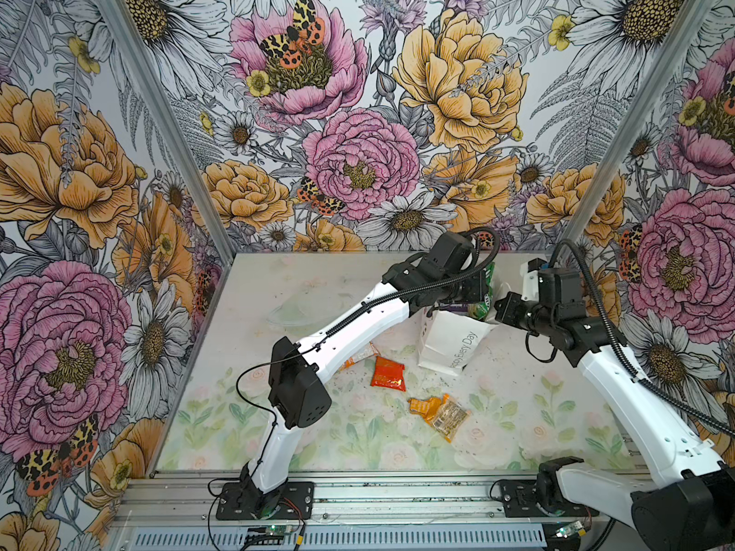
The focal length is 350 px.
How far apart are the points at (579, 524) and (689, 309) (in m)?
0.520
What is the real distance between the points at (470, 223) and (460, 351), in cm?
51.9
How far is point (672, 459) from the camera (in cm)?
41.0
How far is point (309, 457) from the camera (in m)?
0.809
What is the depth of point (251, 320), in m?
1.051
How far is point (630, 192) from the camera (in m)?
0.939
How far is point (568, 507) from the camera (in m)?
0.693
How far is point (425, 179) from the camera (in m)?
1.044
